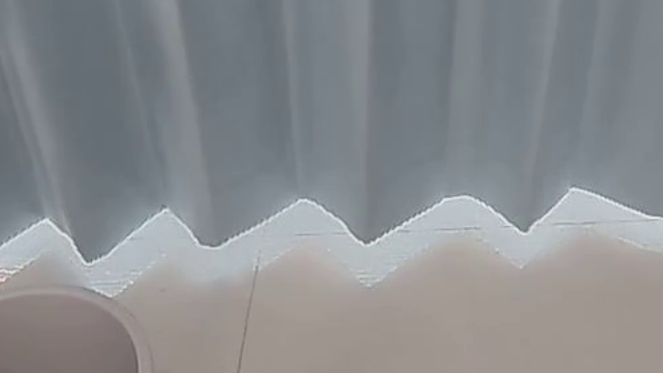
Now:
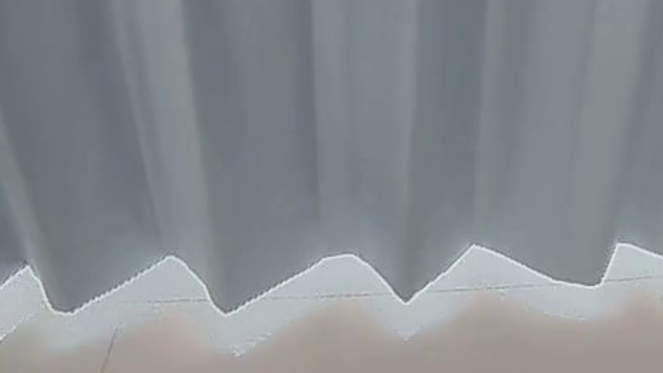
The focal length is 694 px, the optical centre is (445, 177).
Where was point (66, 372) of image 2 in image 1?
[213, 301]
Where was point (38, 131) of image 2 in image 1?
[211, 75]
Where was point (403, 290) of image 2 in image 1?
[521, 224]
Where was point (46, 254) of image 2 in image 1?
[202, 190]
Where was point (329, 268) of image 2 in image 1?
[444, 211]
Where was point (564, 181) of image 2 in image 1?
[660, 130]
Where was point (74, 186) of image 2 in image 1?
[234, 128]
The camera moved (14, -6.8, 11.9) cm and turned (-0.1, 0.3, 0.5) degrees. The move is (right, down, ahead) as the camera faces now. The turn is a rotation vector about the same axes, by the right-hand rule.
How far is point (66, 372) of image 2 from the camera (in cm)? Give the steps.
Match in image 1: (213, 301)
Lens distortion: too large to triangulate
Estimated depth ≈ 71.4 cm
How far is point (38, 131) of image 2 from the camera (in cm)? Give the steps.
Match in image 1: (211, 75)
Lens distortion: too large to triangulate
Estimated depth ≈ 63.5 cm
